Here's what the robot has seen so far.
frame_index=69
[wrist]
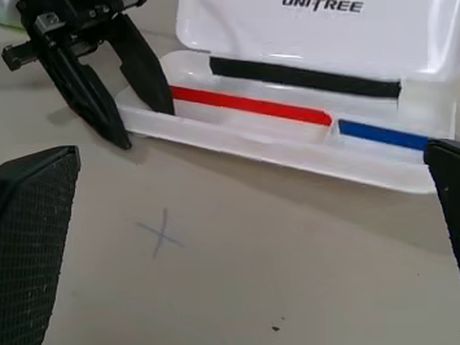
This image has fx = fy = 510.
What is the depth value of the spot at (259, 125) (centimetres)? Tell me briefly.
I'd estimate 31.9 cm.
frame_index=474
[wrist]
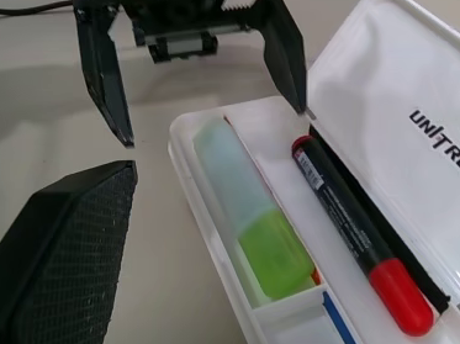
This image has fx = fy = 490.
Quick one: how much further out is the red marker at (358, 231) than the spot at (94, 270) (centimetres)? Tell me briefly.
The red marker at (358, 231) is 16.4 cm farther back.
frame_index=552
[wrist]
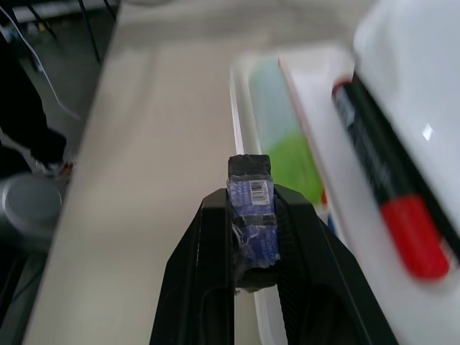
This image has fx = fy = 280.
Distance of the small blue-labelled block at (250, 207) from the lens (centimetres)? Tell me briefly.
Close to 8.2 cm.
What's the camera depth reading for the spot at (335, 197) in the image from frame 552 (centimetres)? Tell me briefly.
Around 16.0 cm.
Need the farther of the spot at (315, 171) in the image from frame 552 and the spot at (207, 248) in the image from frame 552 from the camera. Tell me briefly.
My answer is the spot at (315, 171) in the image from frame 552.
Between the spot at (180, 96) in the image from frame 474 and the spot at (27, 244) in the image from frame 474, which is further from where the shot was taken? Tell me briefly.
It's the spot at (180, 96) in the image from frame 474.
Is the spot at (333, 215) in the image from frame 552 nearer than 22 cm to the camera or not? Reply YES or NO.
YES
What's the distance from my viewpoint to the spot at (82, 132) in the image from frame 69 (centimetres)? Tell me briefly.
I'd estimate 32.2 cm.
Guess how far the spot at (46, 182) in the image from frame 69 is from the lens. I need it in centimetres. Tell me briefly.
The depth is 8.3 cm.
